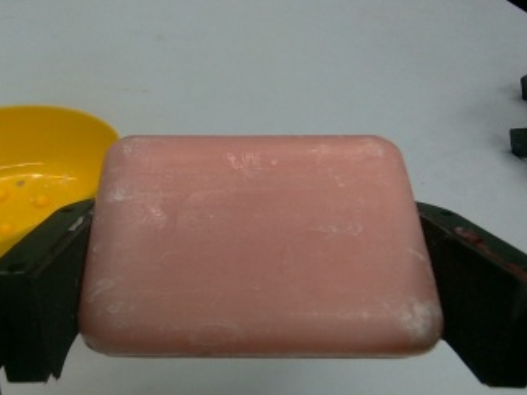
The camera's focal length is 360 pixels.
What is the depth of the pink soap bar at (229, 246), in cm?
7.1
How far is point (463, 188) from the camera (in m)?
0.255
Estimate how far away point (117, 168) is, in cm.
7.5
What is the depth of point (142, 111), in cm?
26.0
